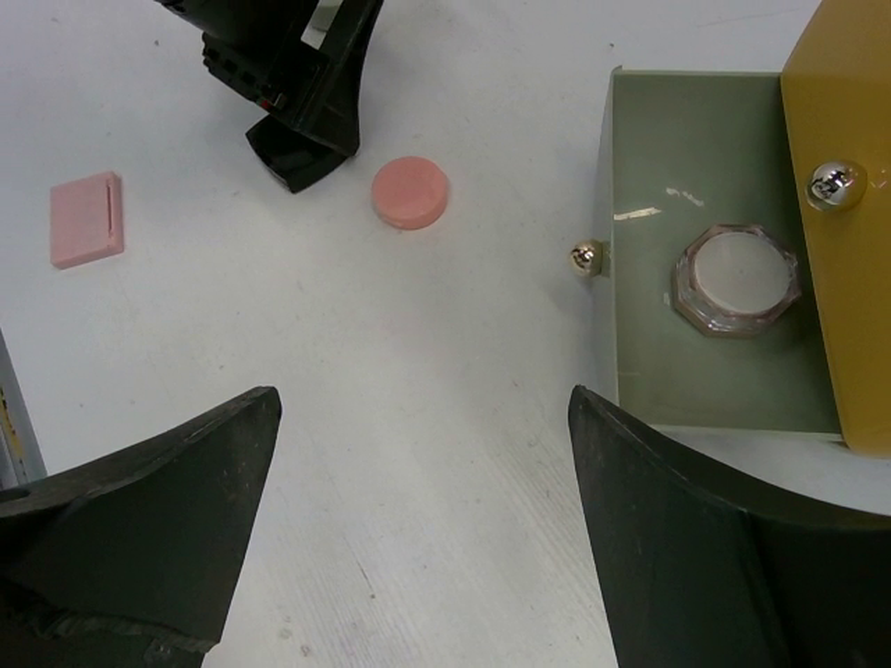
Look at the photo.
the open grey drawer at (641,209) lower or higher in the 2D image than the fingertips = higher
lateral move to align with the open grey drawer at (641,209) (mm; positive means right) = +146
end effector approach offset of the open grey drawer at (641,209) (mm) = 242
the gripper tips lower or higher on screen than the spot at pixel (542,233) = lower
